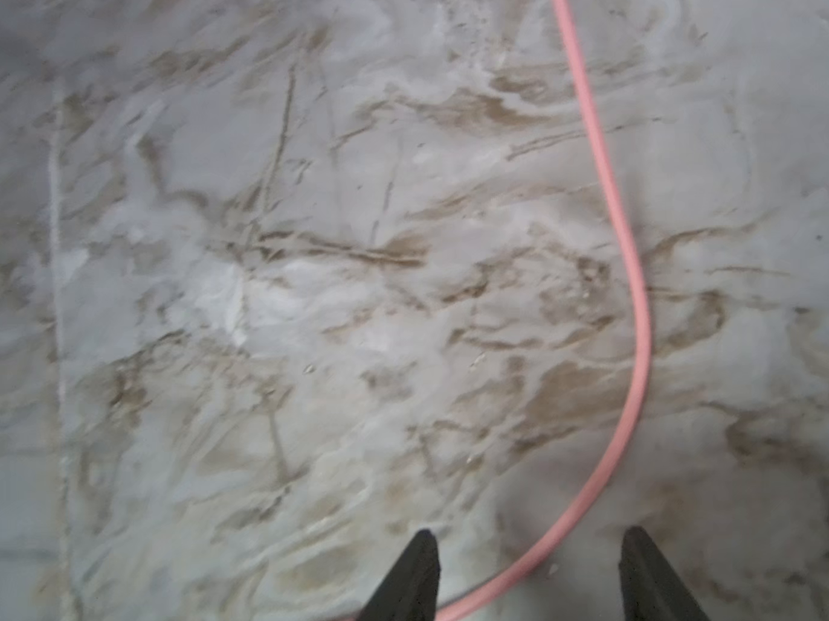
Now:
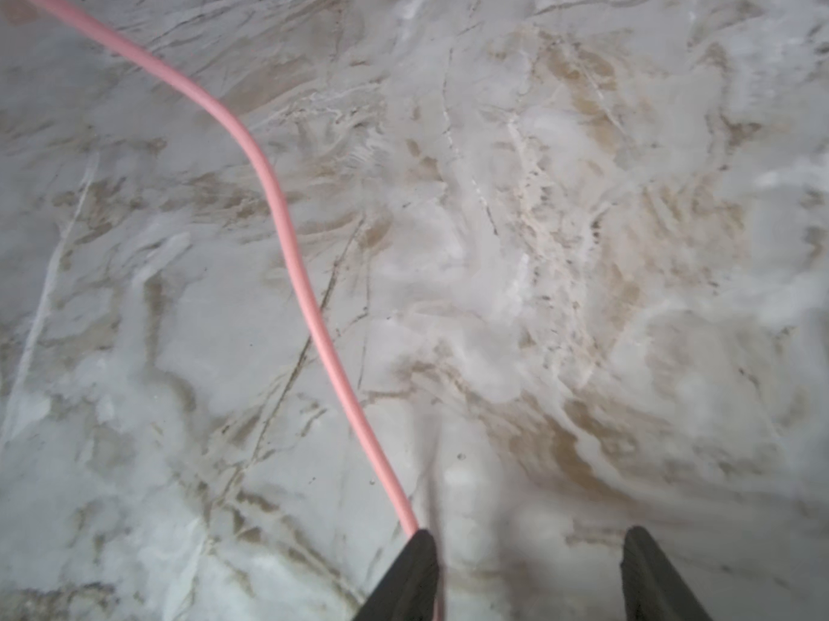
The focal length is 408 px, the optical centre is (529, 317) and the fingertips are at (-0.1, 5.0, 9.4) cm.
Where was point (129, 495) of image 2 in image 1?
[174, 275]
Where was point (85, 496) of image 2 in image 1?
[139, 291]
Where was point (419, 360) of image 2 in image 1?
[374, 102]
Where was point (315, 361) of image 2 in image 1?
[293, 136]
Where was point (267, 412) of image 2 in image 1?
[266, 182]
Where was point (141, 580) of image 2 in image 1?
[203, 317]
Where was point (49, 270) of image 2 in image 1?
[50, 171]
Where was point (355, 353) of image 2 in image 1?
[323, 119]
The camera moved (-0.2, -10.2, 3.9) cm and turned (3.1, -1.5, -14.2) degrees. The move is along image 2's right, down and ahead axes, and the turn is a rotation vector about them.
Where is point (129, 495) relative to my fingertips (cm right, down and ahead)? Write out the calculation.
Same point in image 1: (174, 275)
Lens distortion: small
Without the rotation = (174, 275) rotated by (-3.1, 1.5, 14.2) degrees = (213, 216)
Disparity in y = 216 - 495 = -279 px
Pixels from centre = 216 - 317 = -101 px
Depth = (focal length · move down - pixels from centre · move ahead) / disparity = (408 · (-10.2) - (-101) · 3.9) / (-279) = (-4161.6 - (-393.9)) / (-279) = -3767.7 / (-279) = 13.5 cm
Right of the camera ≈ -13.3 cm
Down from the camera ≈ 5.5 cm
Offset = (right, down, depth) - fingertips = (-13.3, 5.5, 13.5) - (-0.1, 5.0, 9.4) = (-13.2, 0.5, 4.1) cm
Between the fingers? no
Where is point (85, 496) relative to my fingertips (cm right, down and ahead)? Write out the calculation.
Same point in image 1: (139, 291)
Lens distortion: small
Without the rotation = (139, 291) rotated by (-3.1, 1.5, 14.2) degrees = (177, 223)
Disparity in y = 223 - 496 = -273 px
Pixels from centre = 223 - 317 = -94 px
Depth = (focal length · move down - pixels from centre · move ahead) / disparity = (408 · (-10.2) - (-94) · 3.9) / (-273) = (-4161.6 - (-366.6)) / (-273) = -3795 / (-273) = 13.9 cm
Right of the camera ≈ -15.2 cm
Down from the camera ≈ 5.7 cm
Offset = (right, down, depth) - fingertips = (-15.2, 5.7, 13.9) - (-0.1, 5.0, 9.4) = (-15.1, 0.7, 4.5) cm
Between the fingers? no
